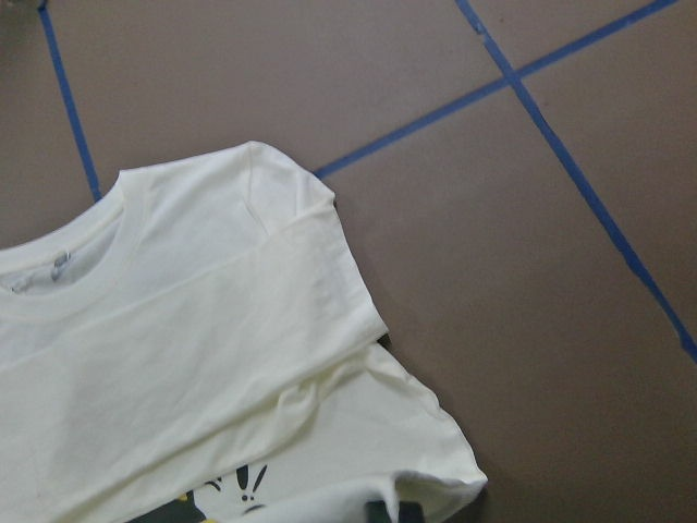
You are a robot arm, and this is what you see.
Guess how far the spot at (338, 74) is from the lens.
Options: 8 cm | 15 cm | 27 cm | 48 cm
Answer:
48 cm
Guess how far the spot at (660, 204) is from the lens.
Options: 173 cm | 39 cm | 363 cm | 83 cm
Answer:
39 cm
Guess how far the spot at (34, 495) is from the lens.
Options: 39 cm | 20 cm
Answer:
39 cm
